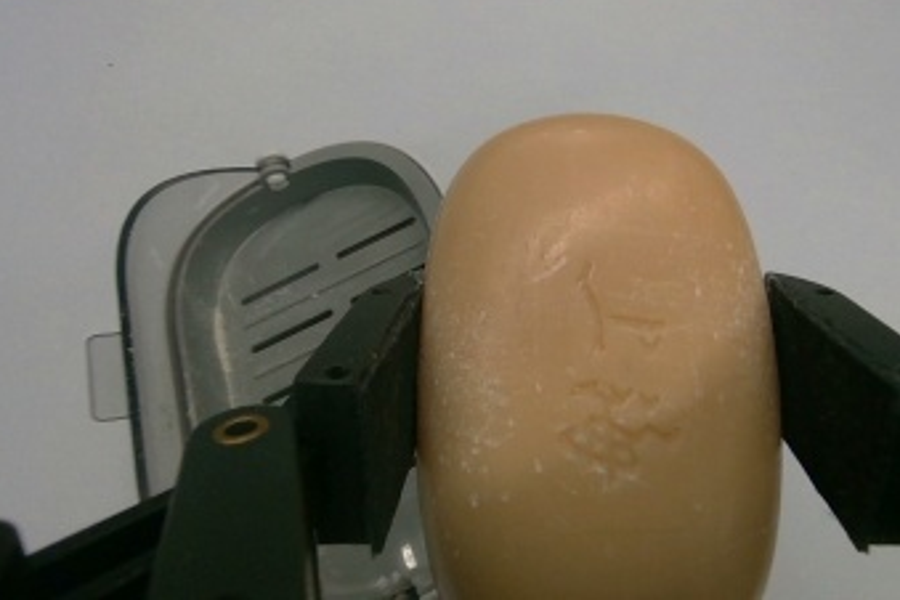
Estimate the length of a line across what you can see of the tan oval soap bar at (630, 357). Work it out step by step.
Physical size ≈ 5.2 cm
Edge pixels: (423, 357), (771, 357)
Size in the image = 771 - 423 = 348 px
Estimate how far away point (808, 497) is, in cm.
17.9
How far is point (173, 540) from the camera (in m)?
0.051
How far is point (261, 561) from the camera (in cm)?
4.9
